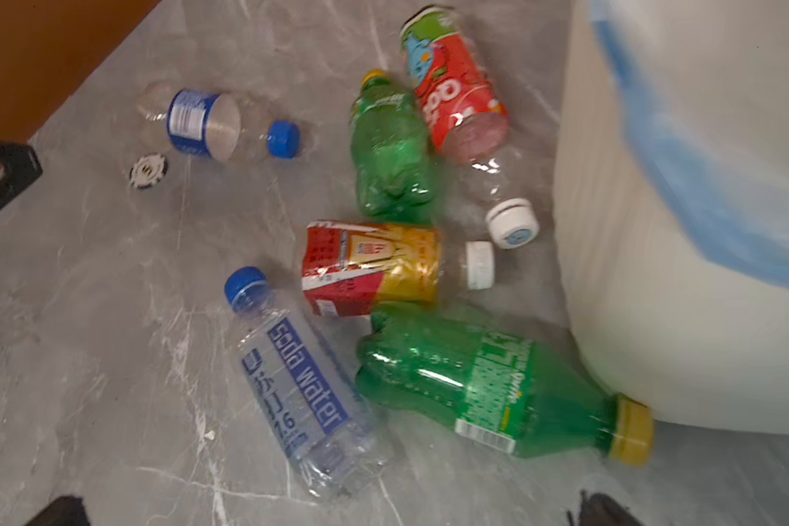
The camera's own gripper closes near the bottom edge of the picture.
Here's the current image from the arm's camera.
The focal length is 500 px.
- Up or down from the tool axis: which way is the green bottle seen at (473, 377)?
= down
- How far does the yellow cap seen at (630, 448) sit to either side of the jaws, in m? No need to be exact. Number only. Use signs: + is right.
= +0.16
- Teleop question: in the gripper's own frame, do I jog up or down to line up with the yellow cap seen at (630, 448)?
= down
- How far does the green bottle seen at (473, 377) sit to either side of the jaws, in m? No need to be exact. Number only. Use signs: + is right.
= +0.08
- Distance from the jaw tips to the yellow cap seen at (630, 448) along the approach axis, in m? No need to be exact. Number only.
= 0.12
